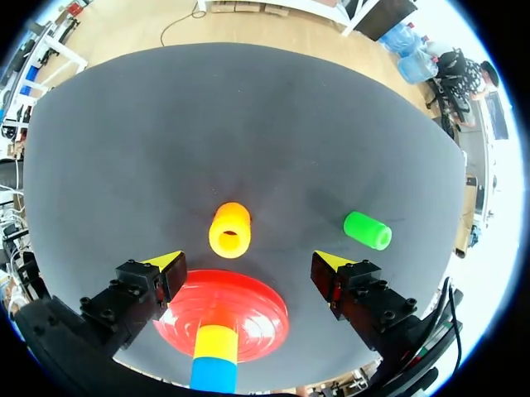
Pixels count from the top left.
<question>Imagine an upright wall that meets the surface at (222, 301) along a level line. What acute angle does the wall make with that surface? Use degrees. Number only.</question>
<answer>86</answer>
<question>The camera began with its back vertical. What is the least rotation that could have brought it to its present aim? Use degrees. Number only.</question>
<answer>79</answer>
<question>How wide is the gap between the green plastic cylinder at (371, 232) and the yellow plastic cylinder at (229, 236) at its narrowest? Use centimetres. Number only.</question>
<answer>10.0</answer>
